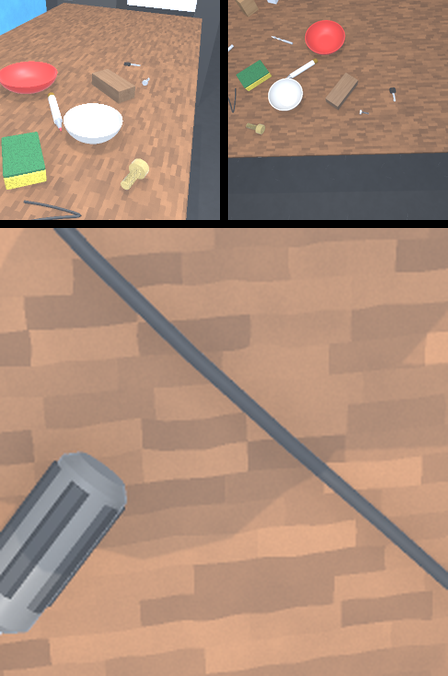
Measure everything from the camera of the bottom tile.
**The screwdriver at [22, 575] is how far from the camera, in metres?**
0.210 m

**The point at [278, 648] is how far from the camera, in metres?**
0.254 m

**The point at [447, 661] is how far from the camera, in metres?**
0.268 m

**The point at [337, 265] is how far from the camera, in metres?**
0.229 m

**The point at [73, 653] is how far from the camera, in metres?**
0.241 m

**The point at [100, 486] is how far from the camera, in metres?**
0.210 m

